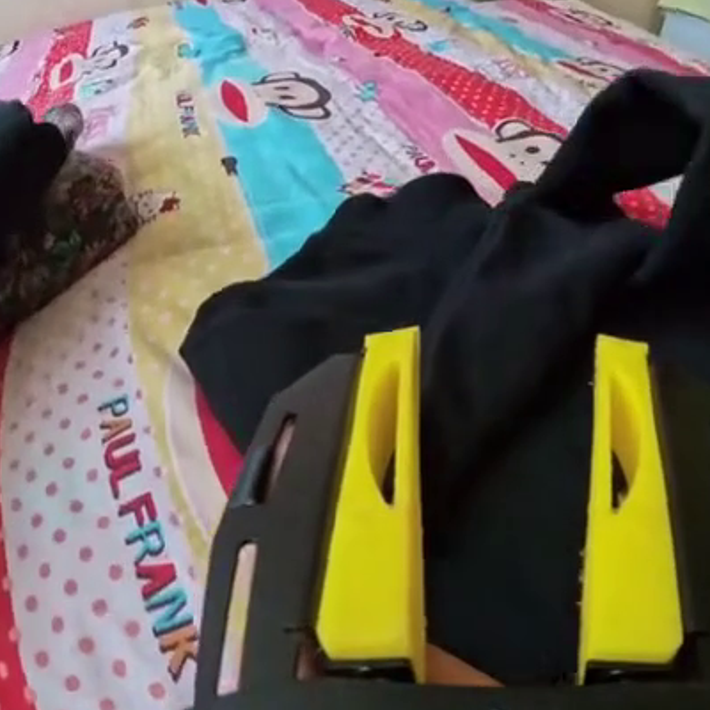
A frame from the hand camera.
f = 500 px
(1) Which has the larger depth value, the point at (297,178) or the point at (121,449)?
Solution: I think the point at (297,178).
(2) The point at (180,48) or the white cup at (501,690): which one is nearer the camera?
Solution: I'd need a view that shows the white cup, and this one doesn't.
(3) Does the photo show a bed? Answer yes or no.
Solution: Yes
(4) Range to the point at (123,682)? (Unit: centimeters)
Solution: It's roughly 22.0 cm from the lens.
